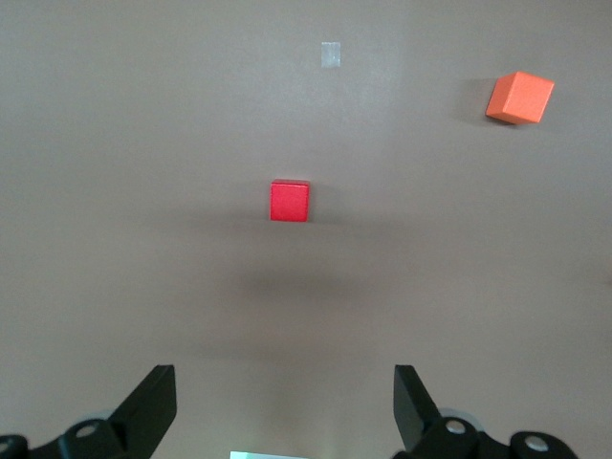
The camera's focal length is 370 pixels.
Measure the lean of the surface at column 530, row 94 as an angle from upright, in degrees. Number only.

89

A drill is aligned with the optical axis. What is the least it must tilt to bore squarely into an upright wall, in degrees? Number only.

76

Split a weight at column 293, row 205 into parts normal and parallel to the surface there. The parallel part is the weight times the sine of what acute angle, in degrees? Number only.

1

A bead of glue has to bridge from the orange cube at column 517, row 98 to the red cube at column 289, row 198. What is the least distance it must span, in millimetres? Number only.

245

